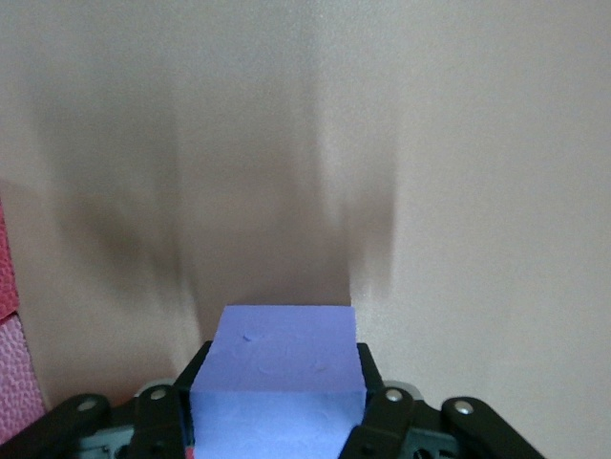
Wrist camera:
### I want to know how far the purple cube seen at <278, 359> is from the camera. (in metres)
~0.128 m

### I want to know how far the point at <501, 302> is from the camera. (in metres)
~0.177 m

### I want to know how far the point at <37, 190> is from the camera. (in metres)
~0.152 m

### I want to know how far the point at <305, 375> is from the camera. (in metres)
~0.121 m

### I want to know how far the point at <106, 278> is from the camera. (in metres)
~0.163 m

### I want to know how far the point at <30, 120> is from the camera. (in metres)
~0.145 m

